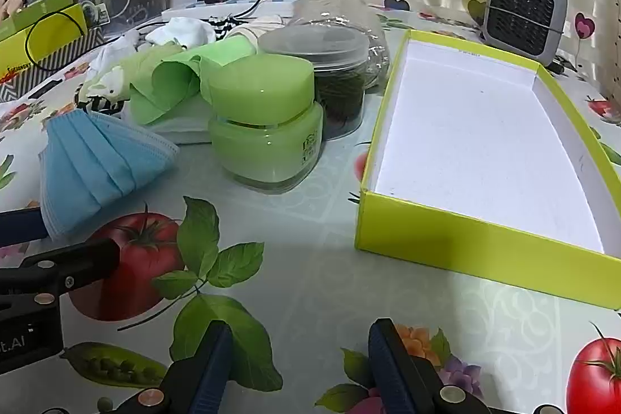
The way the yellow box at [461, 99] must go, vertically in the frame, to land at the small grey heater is up.
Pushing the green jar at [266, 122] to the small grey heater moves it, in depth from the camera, farther
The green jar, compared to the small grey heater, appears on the left side in the image.
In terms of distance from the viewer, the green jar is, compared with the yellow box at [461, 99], closer.
